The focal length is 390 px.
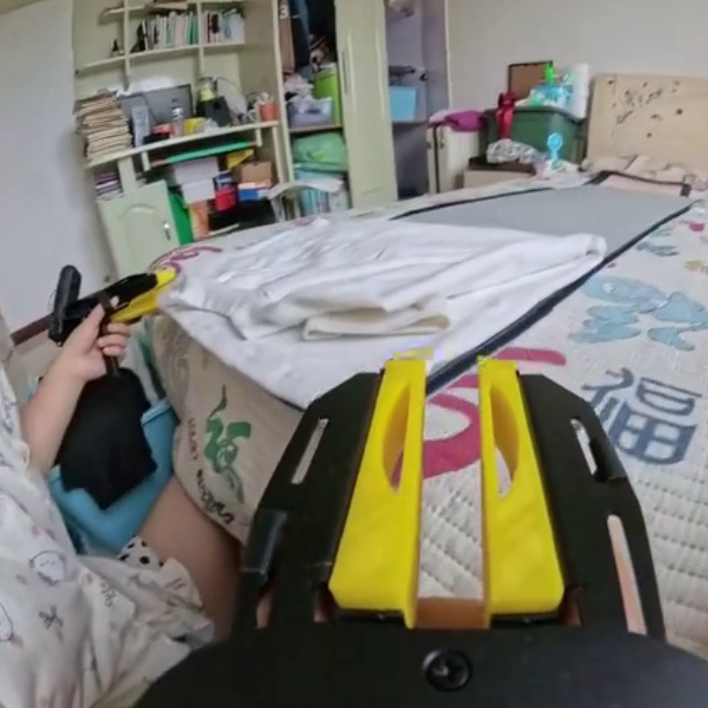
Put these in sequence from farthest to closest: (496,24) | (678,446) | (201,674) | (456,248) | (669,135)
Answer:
(496,24), (669,135), (456,248), (678,446), (201,674)

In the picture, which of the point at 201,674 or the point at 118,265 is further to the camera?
the point at 118,265

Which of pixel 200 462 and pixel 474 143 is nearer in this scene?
pixel 200 462

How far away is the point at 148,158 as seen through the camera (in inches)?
117.23

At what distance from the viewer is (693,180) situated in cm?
170.1

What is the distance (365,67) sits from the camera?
3333 mm

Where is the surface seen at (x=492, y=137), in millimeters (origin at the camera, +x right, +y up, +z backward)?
(1084, 1863, -2929)

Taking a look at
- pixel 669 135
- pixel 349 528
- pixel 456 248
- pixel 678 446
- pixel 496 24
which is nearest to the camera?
pixel 349 528

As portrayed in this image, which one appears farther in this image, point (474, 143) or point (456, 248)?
point (474, 143)

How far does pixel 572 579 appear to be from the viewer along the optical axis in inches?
2.08

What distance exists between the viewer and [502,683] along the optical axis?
3.9 cm

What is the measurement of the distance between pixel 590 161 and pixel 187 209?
3344 mm

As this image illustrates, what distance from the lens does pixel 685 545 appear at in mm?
167

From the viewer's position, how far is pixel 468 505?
25.2cm

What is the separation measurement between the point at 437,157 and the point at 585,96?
1.439 m

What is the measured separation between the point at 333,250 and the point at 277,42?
11.415 ft

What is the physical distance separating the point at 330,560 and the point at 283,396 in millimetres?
297

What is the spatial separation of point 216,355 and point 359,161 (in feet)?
12.265

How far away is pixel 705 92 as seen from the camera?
162.1 cm

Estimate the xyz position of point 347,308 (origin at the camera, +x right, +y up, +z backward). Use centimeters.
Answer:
(-0.8, 4.8, -42.2)

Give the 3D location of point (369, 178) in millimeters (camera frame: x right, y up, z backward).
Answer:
(92, 1773, -3812)

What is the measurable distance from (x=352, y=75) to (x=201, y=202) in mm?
1833

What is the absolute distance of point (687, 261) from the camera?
56.6 centimetres
